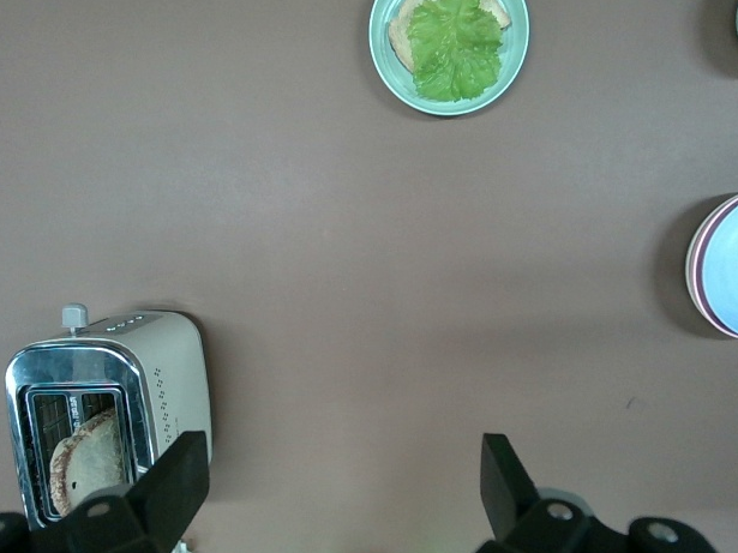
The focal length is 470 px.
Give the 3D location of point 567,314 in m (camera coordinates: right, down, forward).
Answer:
(0.275, 0.053, 0.640)

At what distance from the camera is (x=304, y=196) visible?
24.82 inches

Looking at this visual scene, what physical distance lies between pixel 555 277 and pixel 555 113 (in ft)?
0.715

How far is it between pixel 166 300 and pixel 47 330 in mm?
181

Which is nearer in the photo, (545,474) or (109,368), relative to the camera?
(109,368)

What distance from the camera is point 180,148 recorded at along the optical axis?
0.628 m

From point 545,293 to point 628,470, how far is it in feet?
0.967

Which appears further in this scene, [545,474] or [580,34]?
[545,474]

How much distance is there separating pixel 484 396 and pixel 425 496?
174 mm

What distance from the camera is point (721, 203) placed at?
0.615m

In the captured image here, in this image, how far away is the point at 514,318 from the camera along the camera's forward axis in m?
0.642

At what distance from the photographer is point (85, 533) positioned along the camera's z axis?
0.324 feet

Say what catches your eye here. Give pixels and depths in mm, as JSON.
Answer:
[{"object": "blue plate", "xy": [732, 269], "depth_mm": 579}]

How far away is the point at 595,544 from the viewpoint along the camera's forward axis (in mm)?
99

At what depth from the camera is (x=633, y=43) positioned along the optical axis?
1.962 ft

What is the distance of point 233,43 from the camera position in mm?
611

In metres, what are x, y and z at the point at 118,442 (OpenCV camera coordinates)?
(-0.271, 0.179, 0.498)

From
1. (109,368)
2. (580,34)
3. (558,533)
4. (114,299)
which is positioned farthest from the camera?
(114,299)
